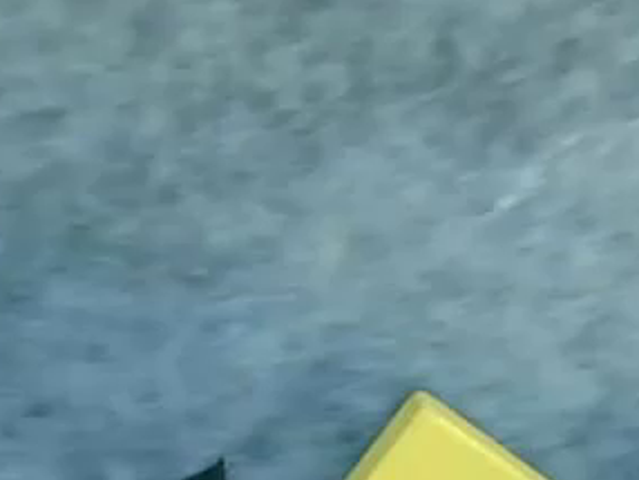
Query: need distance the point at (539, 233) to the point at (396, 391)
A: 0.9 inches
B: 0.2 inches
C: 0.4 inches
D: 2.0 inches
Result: A
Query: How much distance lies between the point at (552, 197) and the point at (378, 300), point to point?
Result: 0.9 inches
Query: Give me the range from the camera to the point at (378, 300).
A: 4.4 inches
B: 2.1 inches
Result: A
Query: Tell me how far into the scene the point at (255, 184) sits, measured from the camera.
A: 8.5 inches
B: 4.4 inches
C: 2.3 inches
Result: B
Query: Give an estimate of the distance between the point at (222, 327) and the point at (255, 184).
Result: 0.7 inches
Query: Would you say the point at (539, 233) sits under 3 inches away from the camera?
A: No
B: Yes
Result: A
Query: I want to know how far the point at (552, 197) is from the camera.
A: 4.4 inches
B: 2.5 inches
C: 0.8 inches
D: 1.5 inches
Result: A
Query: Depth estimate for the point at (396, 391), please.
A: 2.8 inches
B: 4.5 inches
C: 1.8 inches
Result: B
